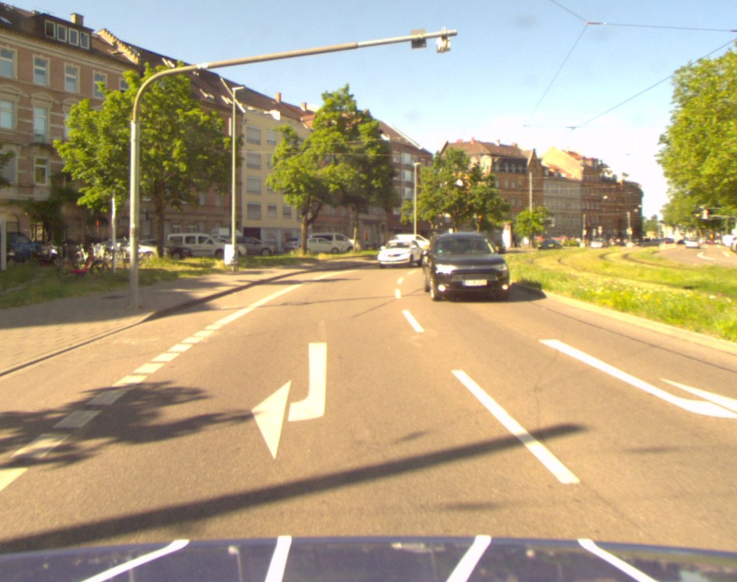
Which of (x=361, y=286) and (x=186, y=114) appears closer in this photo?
(x=361, y=286)

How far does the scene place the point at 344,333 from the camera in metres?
10.7

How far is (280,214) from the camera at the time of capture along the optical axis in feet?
216

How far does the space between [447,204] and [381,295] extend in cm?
4425

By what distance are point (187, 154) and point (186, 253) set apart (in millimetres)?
9084

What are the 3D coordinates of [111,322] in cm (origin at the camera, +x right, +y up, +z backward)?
(-542, -66, -1164)

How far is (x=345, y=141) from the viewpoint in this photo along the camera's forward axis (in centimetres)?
4033

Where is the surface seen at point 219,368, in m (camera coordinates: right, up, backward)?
(-2.05, -1.03, -7.73)

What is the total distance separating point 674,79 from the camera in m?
51.5

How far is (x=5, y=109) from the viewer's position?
36.5 m

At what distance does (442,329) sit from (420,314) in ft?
6.93

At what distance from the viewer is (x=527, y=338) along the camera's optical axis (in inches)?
407

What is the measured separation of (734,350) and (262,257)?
32494 mm

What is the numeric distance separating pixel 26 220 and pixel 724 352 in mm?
41984

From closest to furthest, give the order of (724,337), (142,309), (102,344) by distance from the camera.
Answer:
(724,337), (102,344), (142,309)

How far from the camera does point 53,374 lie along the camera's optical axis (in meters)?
7.36

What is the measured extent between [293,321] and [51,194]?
36268 millimetres

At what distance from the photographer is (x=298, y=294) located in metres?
18.6

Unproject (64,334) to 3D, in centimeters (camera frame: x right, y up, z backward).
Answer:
(-558, -81, -1006)

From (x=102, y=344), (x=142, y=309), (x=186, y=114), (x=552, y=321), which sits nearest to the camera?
(x=102, y=344)

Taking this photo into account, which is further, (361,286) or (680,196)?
(680,196)

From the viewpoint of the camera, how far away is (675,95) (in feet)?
157

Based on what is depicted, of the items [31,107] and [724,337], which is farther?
[31,107]
